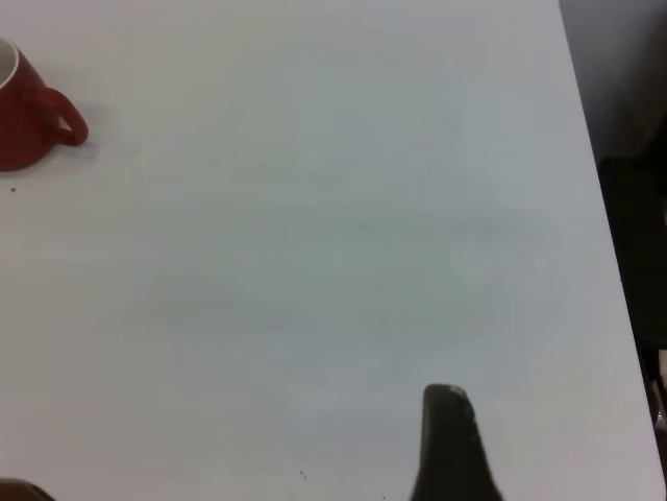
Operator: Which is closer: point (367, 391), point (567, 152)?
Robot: point (367, 391)
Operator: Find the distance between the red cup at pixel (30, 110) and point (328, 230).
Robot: Straight line: 0.266 metres.
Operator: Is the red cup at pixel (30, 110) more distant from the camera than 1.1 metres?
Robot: no
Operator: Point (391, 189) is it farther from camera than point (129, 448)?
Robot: yes
